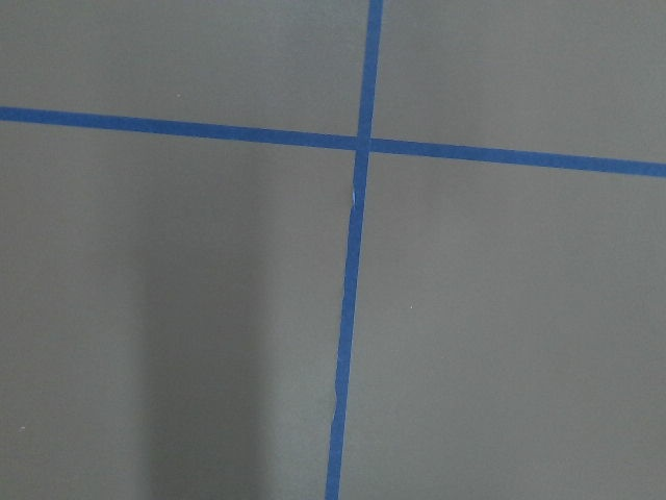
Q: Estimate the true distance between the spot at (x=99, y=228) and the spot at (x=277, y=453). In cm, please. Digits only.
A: 21.2
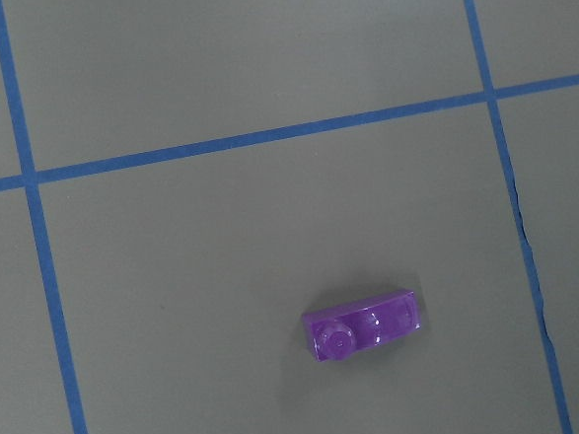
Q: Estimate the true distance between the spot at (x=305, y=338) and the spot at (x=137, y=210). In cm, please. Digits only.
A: 17.2
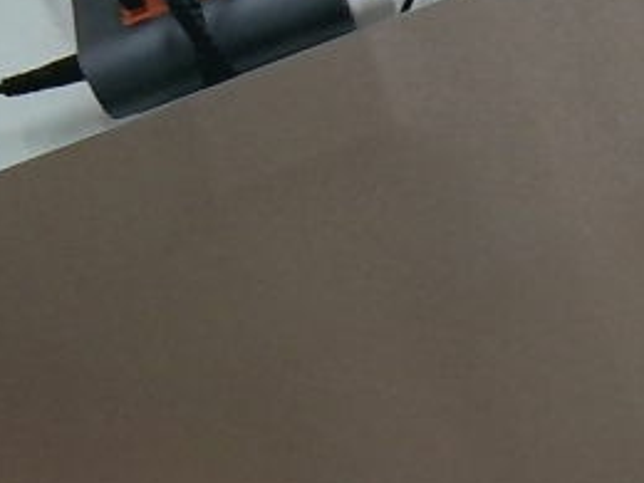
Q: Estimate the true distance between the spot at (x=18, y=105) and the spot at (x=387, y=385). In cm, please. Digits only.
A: 22.4
